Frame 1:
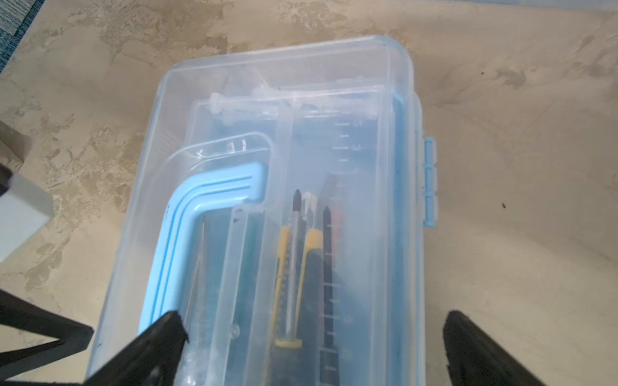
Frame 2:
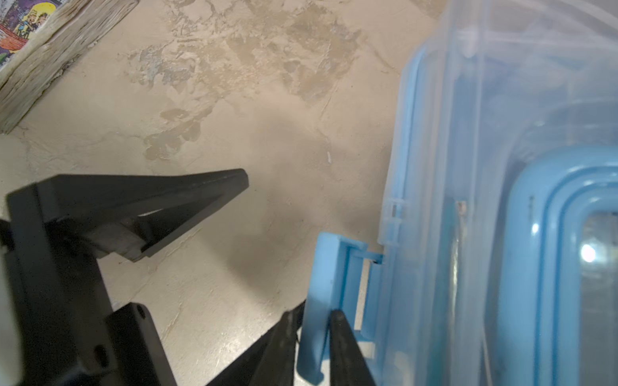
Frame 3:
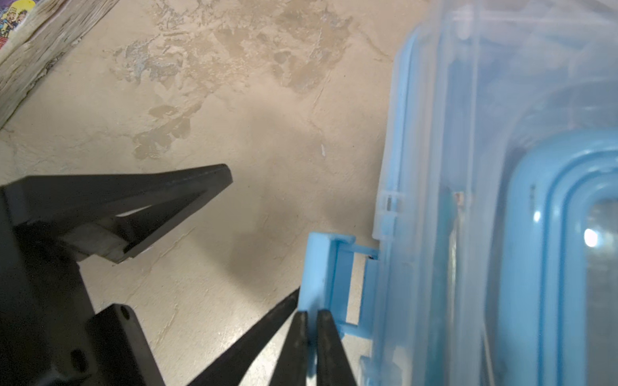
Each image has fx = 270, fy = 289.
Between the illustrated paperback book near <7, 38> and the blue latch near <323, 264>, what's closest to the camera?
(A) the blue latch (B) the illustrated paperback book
(A)
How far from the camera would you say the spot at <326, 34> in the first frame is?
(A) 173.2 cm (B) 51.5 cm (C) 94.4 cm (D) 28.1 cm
(D)
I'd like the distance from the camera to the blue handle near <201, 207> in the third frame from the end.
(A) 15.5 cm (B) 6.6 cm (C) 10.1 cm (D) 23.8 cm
(A)
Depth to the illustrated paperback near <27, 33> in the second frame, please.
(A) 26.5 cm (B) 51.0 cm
(A)
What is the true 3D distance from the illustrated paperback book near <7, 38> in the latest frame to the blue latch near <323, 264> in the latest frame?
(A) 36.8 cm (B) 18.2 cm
(A)
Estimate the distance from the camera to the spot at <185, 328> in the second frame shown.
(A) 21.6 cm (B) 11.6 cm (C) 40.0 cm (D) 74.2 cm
(A)
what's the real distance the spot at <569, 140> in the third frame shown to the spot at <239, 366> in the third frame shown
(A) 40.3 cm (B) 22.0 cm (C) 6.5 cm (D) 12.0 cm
(D)
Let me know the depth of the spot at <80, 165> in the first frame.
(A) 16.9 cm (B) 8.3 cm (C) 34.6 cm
(C)
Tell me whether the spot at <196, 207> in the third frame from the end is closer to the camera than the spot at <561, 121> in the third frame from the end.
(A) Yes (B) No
(A)
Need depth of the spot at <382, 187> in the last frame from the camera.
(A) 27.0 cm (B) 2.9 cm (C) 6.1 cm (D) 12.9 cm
(D)
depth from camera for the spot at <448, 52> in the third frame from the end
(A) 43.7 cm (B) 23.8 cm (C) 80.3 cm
(B)
